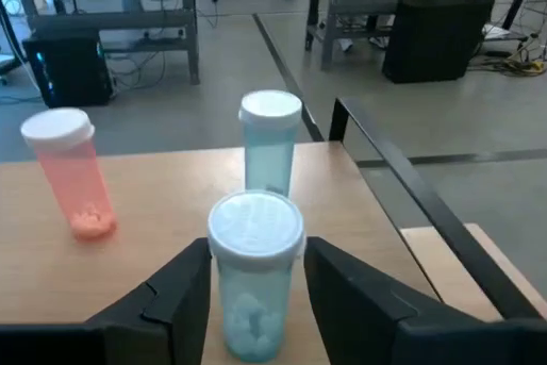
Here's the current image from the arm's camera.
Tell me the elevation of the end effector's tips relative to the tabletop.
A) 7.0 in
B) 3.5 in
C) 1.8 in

C

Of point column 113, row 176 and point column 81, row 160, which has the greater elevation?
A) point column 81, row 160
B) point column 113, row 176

A

